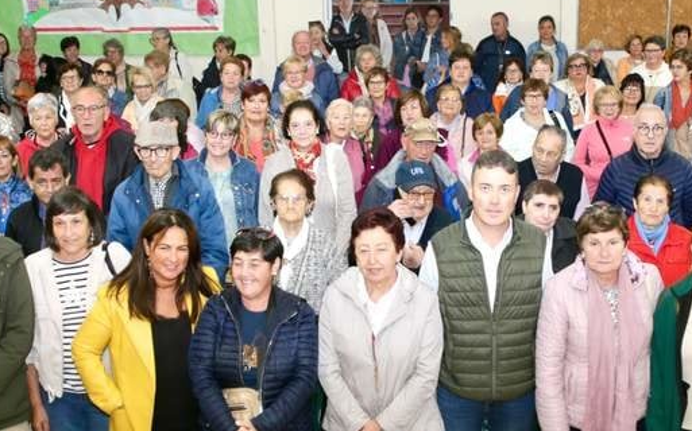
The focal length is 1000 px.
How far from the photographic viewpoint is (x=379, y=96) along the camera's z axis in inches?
259

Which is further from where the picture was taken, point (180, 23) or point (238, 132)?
point (180, 23)

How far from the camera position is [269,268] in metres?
3.22

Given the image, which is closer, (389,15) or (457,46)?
(457,46)

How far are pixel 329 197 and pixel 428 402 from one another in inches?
64.8

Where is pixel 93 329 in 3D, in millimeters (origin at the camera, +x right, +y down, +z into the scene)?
(-819, 373, 3327)

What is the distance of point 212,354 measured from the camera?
10.7ft

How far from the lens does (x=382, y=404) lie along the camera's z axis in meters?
3.33

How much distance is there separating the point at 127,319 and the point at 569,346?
57.2 inches

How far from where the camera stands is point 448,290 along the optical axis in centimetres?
334

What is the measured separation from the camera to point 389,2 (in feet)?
37.6

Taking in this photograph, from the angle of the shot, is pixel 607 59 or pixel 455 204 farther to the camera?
pixel 607 59

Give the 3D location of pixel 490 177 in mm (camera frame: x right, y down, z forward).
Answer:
(481, -128, 3291)

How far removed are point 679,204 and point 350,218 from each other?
154 cm

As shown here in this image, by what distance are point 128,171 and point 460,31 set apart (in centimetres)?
625

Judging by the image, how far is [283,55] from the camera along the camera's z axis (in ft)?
36.2

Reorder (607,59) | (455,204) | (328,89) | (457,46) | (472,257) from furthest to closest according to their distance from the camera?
(607,59), (457,46), (328,89), (455,204), (472,257)

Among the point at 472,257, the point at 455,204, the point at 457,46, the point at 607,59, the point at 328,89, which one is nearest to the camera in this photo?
the point at 472,257

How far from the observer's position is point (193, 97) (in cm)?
1102

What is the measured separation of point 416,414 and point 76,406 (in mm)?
1187

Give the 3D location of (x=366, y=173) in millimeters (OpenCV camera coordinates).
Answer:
(117, -236, 5552)

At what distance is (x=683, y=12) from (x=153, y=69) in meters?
6.25

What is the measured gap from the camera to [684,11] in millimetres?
10780
